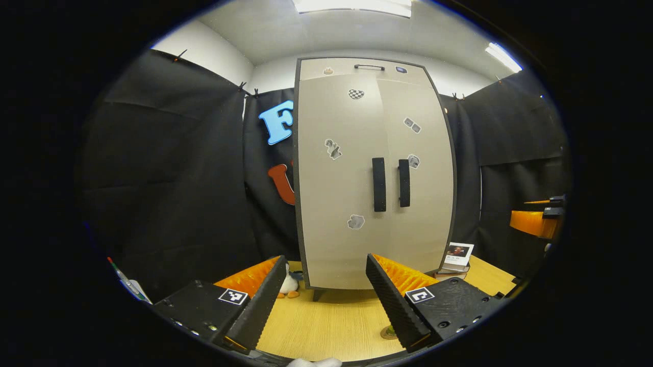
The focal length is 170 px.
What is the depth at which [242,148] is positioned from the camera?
3.121ft

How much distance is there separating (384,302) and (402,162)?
40.4cm

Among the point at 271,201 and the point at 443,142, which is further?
the point at 271,201

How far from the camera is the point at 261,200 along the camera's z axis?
105.0cm

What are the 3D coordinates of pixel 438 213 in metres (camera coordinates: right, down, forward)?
(0.343, 0.097, 0.435)

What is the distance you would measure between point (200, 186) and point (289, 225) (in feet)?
2.13

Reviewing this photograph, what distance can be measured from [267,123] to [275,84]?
0.66 meters

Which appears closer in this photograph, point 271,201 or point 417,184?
point 417,184

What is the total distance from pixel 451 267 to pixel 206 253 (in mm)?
1160

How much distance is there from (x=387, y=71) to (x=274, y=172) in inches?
36.19

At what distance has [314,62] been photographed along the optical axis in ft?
1.43

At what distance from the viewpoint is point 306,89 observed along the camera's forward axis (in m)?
0.43

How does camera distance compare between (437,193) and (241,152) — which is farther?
(241,152)

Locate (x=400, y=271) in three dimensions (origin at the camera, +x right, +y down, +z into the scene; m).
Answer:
(0.054, 0.075, 0.103)

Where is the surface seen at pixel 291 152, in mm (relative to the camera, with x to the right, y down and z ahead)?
(-251, -250, 1023)

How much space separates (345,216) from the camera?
17.51 inches

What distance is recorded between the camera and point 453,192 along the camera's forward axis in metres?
0.43

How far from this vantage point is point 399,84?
1.388ft

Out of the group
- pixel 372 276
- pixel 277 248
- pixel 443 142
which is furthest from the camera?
pixel 277 248

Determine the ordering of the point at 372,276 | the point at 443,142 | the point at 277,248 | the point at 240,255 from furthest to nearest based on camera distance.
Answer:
the point at 277,248, the point at 240,255, the point at 443,142, the point at 372,276

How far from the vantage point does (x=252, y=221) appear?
1.07 metres

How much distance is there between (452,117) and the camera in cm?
89.0

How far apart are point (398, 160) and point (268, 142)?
883 millimetres
